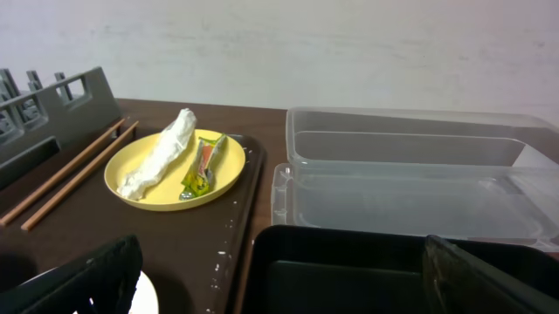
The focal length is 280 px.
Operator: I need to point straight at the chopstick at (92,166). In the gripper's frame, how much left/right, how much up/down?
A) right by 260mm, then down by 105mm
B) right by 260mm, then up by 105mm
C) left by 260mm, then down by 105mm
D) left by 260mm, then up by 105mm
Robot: C
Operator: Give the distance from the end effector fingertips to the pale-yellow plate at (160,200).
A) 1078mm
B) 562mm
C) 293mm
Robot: C
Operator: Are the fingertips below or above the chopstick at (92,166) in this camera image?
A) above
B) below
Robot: B
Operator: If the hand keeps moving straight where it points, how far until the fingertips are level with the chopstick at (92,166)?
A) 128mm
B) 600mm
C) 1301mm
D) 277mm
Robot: D
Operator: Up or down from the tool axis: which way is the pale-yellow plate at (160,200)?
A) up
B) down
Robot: B
